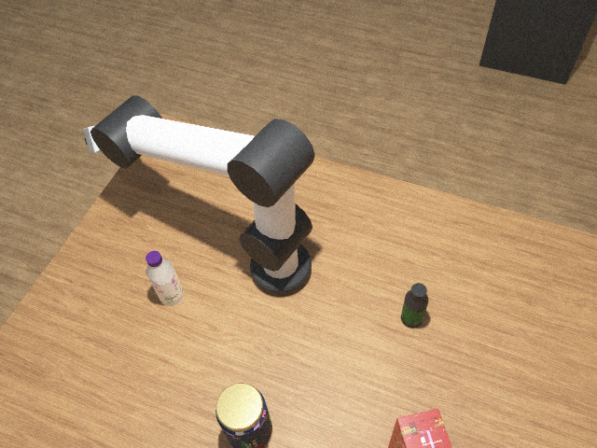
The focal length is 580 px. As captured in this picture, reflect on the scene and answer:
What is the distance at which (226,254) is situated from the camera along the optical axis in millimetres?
1317

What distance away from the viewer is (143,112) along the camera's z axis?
1.145 m

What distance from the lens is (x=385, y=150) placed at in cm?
230.0

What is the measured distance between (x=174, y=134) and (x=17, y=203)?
1.478 meters

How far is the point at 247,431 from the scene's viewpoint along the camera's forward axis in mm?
965

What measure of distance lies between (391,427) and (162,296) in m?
0.528

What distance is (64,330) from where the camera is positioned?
4.033ft

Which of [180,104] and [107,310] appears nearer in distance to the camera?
[107,310]

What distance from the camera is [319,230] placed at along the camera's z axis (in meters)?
1.342

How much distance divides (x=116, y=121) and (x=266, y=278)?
17.31 inches

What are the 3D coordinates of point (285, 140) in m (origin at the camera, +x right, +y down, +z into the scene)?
(-0.020, -0.135, 0.936)

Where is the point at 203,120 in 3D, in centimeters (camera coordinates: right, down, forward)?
(-40.0, -43.6, 244.6)

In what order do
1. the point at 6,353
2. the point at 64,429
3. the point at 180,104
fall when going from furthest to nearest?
the point at 180,104 → the point at 6,353 → the point at 64,429

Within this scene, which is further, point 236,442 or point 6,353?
point 6,353

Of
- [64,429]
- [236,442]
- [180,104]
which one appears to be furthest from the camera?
[180,104]

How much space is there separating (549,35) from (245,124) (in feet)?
4.178

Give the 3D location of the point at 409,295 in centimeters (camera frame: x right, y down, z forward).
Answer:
(21.4, 13.8, 112.2)

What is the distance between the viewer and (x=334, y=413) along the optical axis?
1.103 metres

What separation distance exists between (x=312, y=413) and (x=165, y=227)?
557 millimetres

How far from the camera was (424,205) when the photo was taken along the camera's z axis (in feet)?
4.481

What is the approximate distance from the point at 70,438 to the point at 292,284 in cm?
52.1

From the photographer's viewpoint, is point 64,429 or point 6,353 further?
point 6,353

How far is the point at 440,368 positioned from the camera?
114.2 centimetres
